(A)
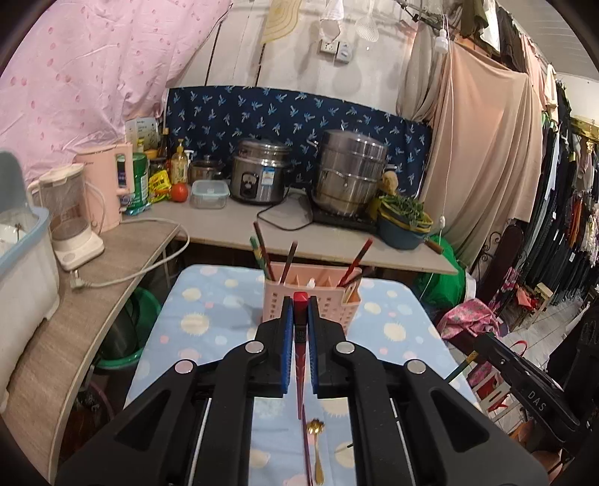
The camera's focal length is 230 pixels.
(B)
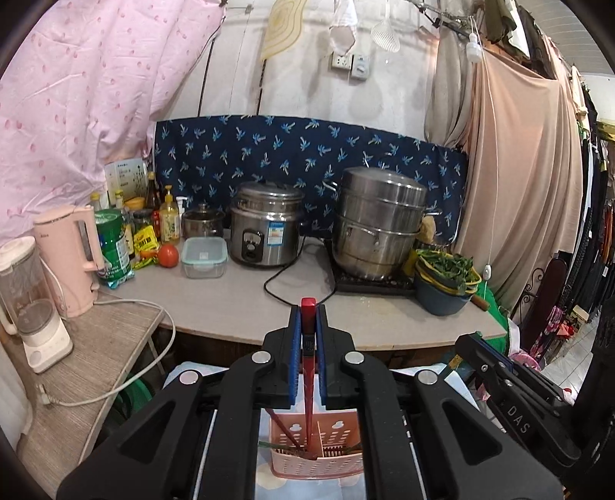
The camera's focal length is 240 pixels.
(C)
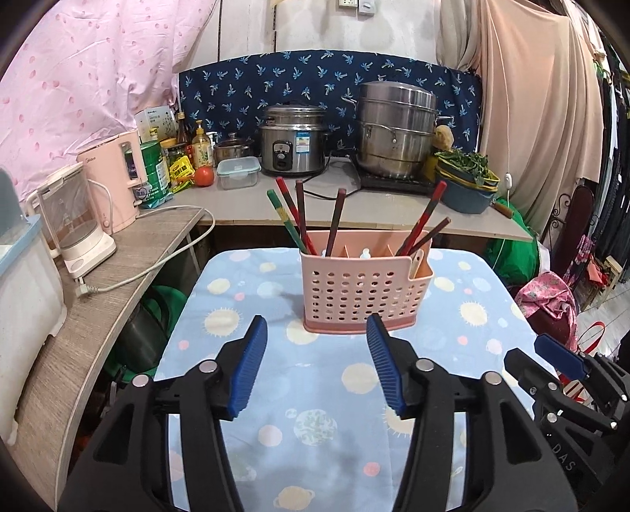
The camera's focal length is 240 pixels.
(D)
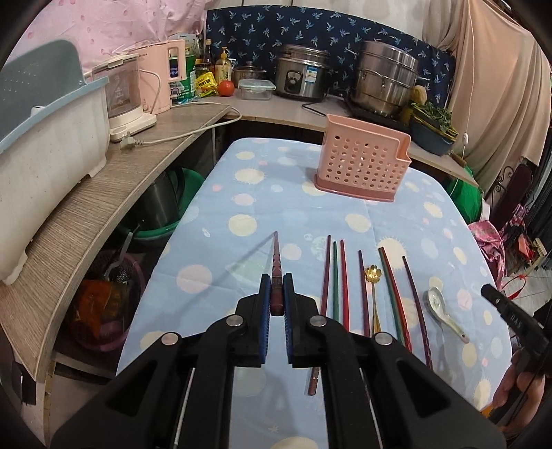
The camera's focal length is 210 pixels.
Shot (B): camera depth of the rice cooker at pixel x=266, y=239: 28.3 inches.
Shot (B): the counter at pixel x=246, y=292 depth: 25.5 inches.
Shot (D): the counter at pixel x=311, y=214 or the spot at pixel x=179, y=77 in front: The counter at pixel x=311, y=214.
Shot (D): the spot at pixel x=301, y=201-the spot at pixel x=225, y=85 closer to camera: The spot at pixel x=301, y=201.
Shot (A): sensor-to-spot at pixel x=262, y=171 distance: 33.9 inches.
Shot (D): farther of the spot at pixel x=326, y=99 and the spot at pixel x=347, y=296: The spot at pixel x=326, y=99.
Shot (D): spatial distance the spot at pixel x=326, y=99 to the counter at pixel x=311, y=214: 35.0 inches.
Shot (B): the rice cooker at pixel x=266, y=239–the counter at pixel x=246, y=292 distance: 7.0 inches.
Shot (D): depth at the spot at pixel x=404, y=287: 10.9 inches.
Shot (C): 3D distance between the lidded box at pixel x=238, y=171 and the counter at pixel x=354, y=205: 15.0 inches.
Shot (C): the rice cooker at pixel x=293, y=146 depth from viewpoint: 29.8 inches.
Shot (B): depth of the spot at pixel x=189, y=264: 24.6 inches.
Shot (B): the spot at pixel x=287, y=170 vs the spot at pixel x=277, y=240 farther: The spot at pixel x=287, y=170.
